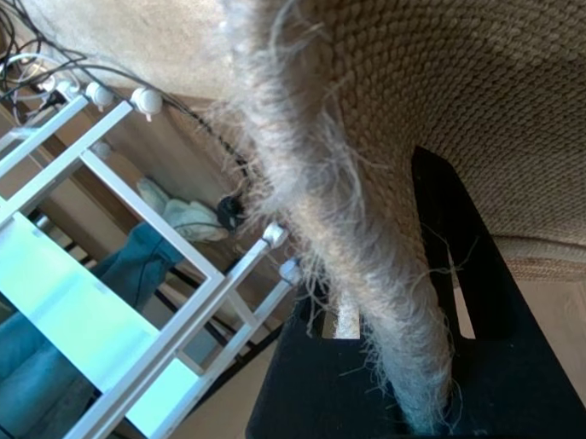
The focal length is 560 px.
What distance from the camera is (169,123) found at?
1021mm

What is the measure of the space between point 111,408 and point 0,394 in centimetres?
43.0

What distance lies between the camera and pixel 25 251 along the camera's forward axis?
4.129ft

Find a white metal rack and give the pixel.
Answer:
(47, 179)

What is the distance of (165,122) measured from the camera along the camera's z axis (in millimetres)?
1028

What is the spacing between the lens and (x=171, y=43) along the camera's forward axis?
0.71m

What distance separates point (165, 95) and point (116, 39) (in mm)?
107

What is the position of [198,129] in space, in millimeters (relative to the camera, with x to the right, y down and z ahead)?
(-157, -151, 941)

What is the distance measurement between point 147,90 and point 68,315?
0.52 metres

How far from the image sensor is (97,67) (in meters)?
0.97

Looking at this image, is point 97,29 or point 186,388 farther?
point 186,388

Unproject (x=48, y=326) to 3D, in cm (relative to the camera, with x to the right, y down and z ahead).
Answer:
(-49.9, 21.8, 119.3)

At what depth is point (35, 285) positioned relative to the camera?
4.025ft

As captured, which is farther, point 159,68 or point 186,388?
point 186,388

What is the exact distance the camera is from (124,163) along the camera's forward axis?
1.54 meters

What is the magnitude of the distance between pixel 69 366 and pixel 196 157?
0.54 m

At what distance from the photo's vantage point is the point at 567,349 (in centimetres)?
67.2
